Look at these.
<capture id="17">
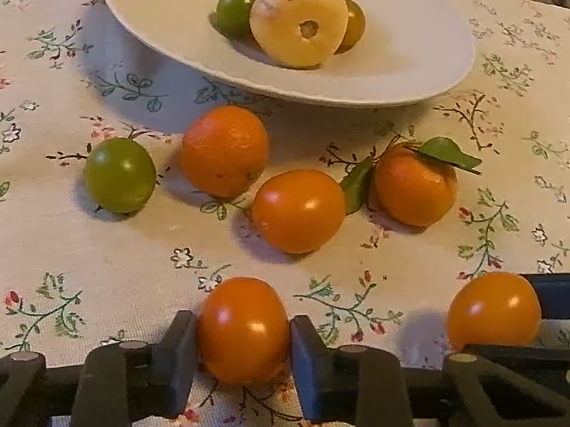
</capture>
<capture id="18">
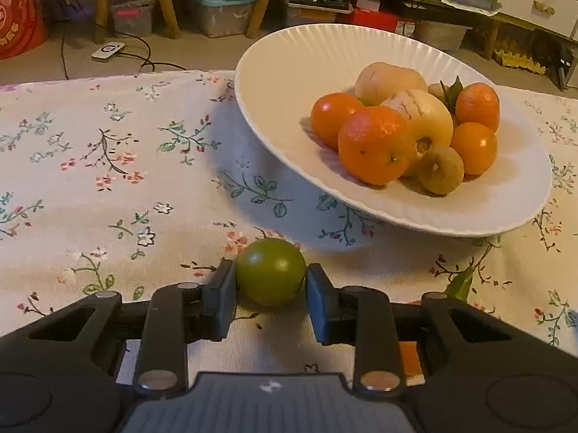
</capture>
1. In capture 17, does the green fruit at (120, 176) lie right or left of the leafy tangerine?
left
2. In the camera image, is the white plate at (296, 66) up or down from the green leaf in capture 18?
up
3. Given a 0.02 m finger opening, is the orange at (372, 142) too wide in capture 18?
yes
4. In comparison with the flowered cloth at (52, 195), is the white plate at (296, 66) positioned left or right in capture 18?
right
